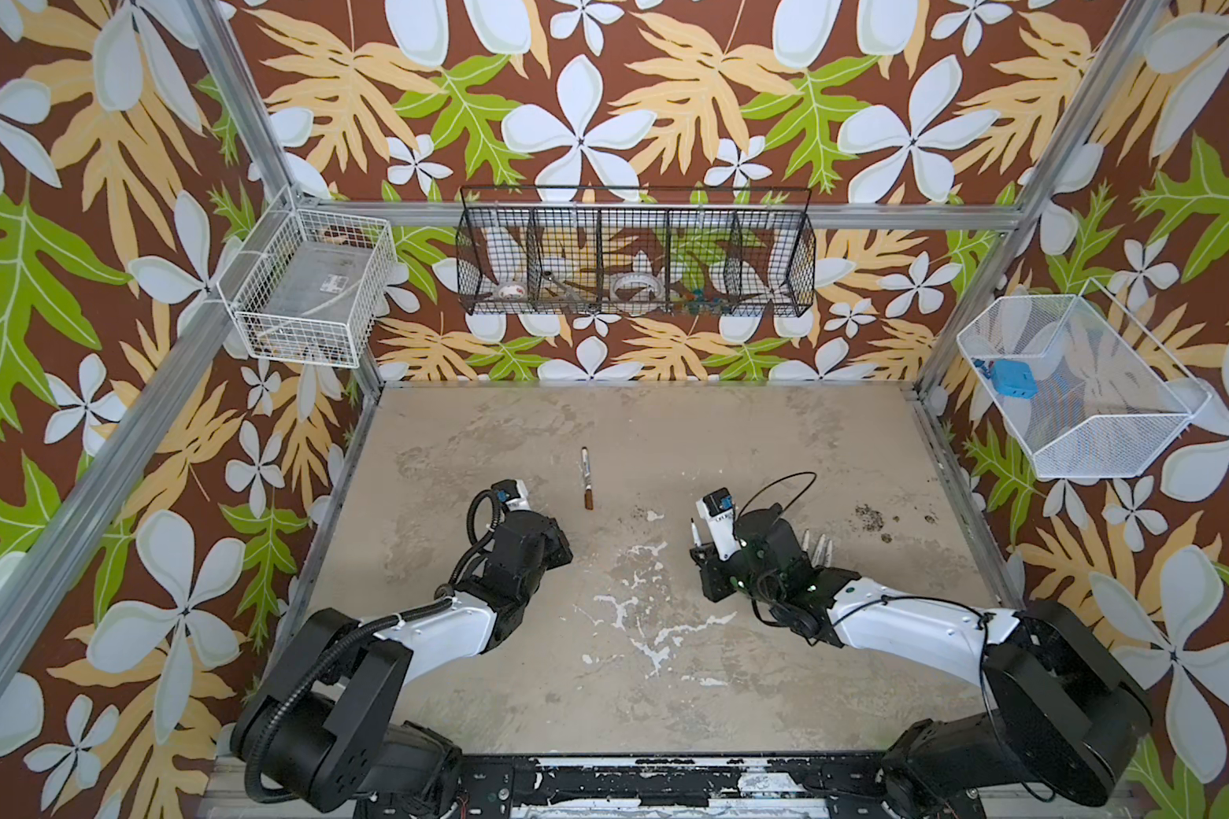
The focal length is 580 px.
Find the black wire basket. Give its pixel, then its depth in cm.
(601, 249), 98.3 cm
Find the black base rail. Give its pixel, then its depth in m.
(772, 791), 0.767 m
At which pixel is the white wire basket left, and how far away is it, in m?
(311, 289), 0.869 m
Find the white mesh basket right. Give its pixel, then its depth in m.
(1108, 402), 0.787 m
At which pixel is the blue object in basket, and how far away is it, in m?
(1012, 378), 0.873 m
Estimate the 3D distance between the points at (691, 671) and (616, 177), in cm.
77.2
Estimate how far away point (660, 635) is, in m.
0.891
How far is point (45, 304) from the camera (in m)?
0.540
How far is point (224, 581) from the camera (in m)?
0.801
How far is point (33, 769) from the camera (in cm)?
52.7
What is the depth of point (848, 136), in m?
0.867
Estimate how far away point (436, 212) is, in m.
0.938
